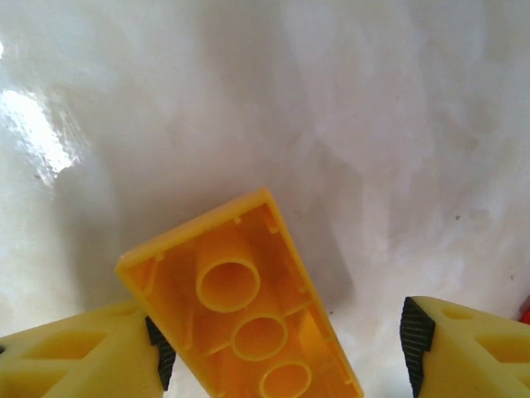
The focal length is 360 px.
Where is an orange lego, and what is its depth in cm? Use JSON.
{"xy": [223, 283], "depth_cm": 7.5}
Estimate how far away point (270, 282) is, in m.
0.083
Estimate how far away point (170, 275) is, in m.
0.077
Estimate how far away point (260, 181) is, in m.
0.091
